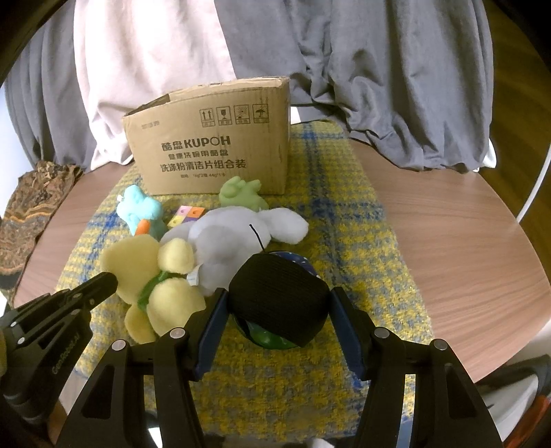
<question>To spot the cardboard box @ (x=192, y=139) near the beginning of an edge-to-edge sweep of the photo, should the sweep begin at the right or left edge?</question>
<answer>Left</answer>
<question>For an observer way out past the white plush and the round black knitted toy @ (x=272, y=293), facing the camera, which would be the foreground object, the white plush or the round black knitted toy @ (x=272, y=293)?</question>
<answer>The white plush</answer>
